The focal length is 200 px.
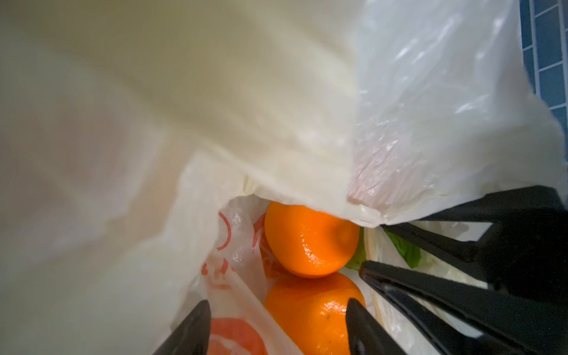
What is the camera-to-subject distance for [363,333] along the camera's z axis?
0.240ft

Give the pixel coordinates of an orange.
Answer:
(310, 313)

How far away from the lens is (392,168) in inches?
3.53

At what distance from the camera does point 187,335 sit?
7.1 cm

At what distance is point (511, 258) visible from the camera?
10.7 centimetres

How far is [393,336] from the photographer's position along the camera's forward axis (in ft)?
0.473

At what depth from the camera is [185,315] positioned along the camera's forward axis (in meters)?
0.141

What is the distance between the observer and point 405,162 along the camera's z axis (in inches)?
3.46

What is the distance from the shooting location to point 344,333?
134mm
